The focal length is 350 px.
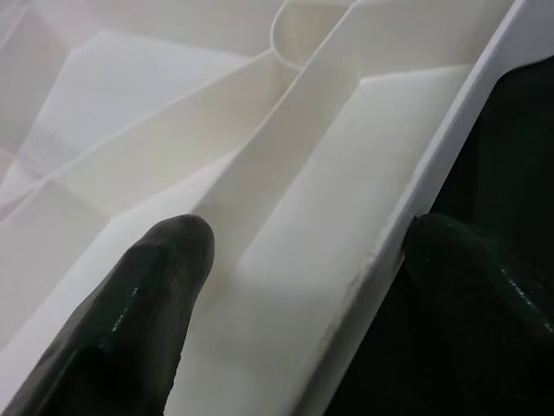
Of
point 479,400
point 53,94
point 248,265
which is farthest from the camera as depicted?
point 53,94

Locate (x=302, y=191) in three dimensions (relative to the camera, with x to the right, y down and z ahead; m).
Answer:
(0.009, -0.006, 0.137)

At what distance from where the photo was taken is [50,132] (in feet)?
0.754

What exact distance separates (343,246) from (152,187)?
9.4 centimetres

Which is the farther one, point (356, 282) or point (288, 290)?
point (288, 290)

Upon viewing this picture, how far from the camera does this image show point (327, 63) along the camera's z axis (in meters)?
0.138

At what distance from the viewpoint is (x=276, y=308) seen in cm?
11.3

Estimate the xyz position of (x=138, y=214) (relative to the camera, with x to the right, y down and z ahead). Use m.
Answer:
(-0.065, 0.003, 0.162)

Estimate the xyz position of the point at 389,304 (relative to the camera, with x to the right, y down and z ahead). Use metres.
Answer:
(0.030, 0.026, 0.095)

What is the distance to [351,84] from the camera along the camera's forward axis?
0.484ft

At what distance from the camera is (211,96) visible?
147 millimetres

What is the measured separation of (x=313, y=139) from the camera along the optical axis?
14.1cm

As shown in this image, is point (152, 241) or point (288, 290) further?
point (288, 290)

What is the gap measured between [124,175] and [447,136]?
13.7 cm

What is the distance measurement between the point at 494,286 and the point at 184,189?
0.401 ft

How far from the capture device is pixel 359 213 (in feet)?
0.395

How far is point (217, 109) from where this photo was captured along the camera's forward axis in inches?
5.78

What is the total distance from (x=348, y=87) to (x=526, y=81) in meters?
0.062

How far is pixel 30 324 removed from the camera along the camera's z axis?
0.506 ft

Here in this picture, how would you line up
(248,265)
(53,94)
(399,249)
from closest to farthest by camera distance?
(399,249), (248,265), (53,94)

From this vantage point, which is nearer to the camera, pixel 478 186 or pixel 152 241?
pixel 152 241

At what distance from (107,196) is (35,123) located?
0.416 feet

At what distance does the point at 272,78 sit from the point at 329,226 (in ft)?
0.229
